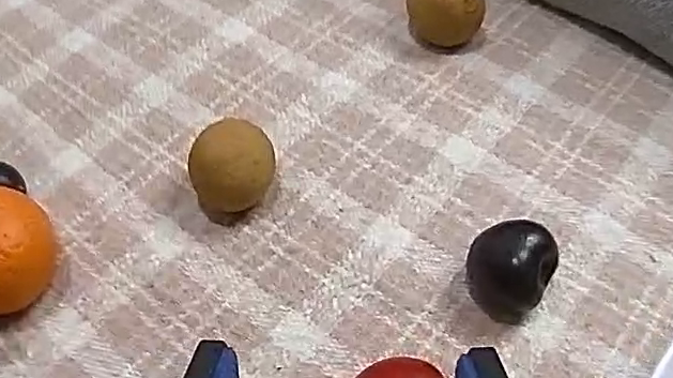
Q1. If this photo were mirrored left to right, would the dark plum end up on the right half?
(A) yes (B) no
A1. (B) no

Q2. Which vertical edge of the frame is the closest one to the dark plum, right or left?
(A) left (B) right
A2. (B) right

